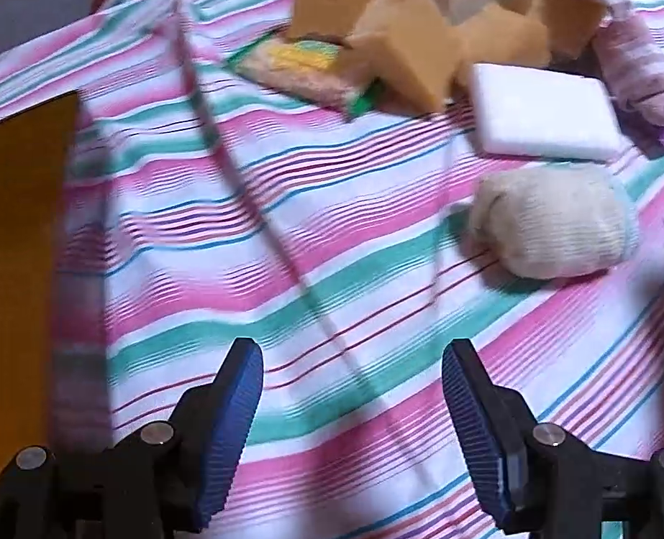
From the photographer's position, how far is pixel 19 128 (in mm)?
227

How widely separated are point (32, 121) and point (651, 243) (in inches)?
15.36

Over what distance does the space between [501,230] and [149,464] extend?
16.1 cm

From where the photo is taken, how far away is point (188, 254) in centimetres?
21.2

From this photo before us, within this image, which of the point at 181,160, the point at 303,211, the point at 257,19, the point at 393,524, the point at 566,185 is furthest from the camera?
the point at 257,19

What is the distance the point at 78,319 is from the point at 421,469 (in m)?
0.15

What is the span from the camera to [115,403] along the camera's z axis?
0.17 m

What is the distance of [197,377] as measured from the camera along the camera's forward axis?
17.6 cm

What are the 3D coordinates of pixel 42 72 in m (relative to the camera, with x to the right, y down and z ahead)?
(-0.289, -0.186, 0.334)

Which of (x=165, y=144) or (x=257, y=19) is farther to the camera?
(x=257, y=19)

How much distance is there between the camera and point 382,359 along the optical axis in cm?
18.1

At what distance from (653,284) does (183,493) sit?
0.780 feet

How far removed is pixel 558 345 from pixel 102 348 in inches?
8.12

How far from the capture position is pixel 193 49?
0.28 meters

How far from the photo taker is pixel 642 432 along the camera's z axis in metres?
0.15

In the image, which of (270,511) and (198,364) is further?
(198,364)

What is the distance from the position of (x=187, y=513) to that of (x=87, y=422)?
103mm

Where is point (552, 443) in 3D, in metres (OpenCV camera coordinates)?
(0.041, 0.034, 0.072)

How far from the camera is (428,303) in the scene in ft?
0.63

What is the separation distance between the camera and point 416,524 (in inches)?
5.76

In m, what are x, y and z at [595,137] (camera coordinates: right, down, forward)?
(0.166, -0.081, 0.234)

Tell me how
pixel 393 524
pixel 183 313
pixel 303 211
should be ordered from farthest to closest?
pixel 303 211 > pixel 183 313 > pixel 393 524

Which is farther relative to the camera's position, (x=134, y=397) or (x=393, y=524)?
(x=134, y=397)
